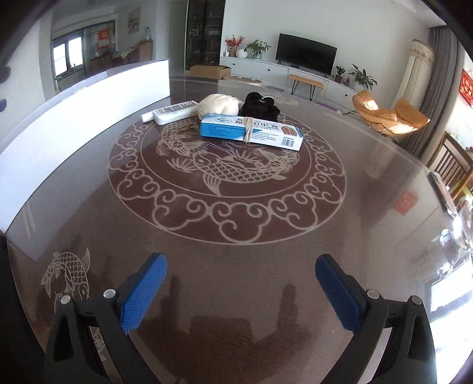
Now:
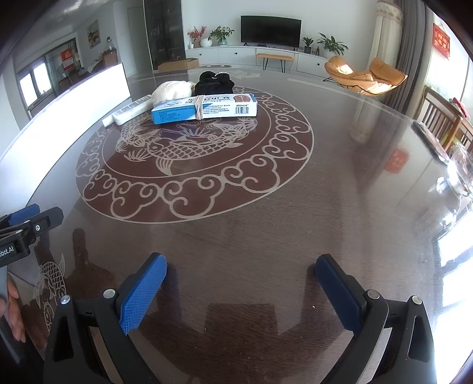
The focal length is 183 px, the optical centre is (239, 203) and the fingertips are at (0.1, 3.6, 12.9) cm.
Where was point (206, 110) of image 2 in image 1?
[254, 135]
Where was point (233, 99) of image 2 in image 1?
[281, 130]
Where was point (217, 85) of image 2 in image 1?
[265, 111]
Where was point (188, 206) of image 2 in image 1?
[237, 230]
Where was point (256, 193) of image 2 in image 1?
[298, 229]
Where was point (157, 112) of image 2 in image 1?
[206, 125]
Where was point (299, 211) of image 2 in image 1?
[331, 250]
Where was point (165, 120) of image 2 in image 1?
[212, 135]
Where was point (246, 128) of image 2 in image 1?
[289, 162]
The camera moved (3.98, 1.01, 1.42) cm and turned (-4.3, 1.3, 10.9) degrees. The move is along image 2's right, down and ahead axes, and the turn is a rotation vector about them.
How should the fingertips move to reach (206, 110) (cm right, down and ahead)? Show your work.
In image 1: (254, 135)
Lens distortion: too large to triangulate
Depth: about 21.4 cm
Right of the camera: about -4.3 cm
Down from the camera: about -12.1 cm
Offset = (right, down, depth) - fingertips = (-4.3, -12.1, 21.4) - (0.1, 3.6, 12.9) = (-4.4, -15.7, 8.5) cm
Between the fingers? no
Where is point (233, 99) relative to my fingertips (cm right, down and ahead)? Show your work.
In image 1: (281, 130)
Lens distortion: too large to triangulate
Depth: about 21.4 cm
Right of the camera: about -0.9 cm
Down from the camera: about -13.8 cm
Offset = (right, down, depth) - fingertips = (-0.9, -13.8, 21.4) - (0.1, 3.6, 12.9) = (-1.0, -17.4, 8.5) cm
Between the fingers? no
